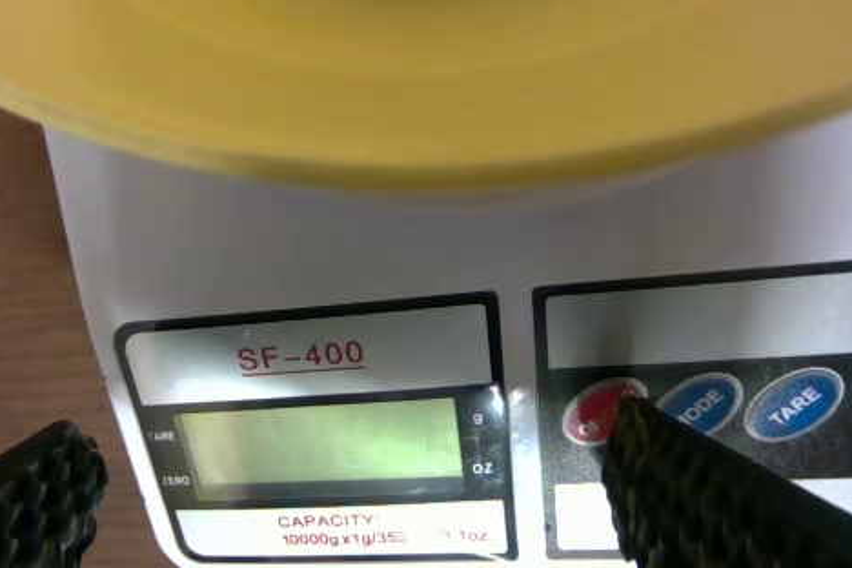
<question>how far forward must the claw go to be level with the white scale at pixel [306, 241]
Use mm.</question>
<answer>16 millimetres.</answer>
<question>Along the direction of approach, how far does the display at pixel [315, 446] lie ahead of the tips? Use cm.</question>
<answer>1.1 centimetres.</answer>
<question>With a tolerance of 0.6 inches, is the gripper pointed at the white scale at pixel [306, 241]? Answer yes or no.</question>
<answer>No.</answer>
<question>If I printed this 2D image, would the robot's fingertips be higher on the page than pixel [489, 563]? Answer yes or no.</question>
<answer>Yes.</answer>
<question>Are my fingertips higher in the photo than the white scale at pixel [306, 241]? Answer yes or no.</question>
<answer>No.</answer>
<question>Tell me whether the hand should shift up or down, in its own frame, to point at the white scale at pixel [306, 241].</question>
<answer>Up.</answer>
